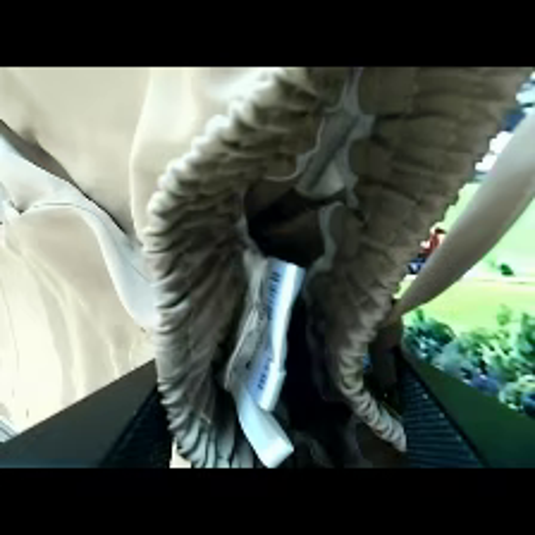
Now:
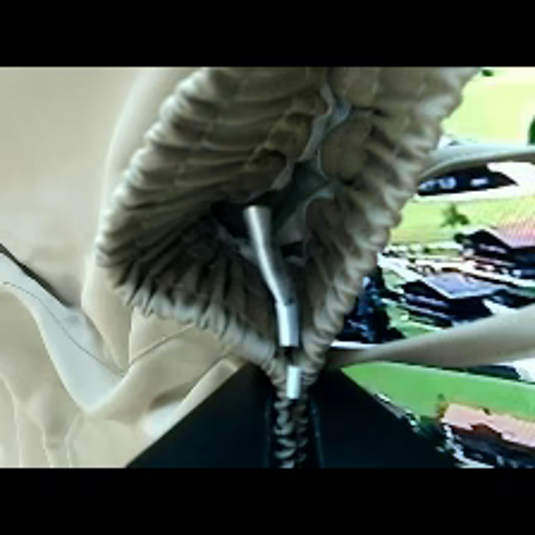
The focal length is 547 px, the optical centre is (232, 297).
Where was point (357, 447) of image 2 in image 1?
on the gripper
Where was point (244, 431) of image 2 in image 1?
on the gripper
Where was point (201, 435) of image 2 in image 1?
on the gripper
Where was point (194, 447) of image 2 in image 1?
on the gripper
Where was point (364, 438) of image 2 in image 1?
on the gripper
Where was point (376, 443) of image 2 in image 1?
on the gripper
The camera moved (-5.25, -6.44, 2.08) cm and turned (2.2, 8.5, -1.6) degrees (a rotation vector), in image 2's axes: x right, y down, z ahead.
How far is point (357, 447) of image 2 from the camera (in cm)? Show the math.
In image 1: it moves with the camera, so can't triangulate
Depth by eye ≈ 10.3 cm
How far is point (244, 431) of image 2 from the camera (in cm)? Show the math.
In image 1: it moves with the camera, so can't triangulate
Depth by eye ≈ 11.0 cm
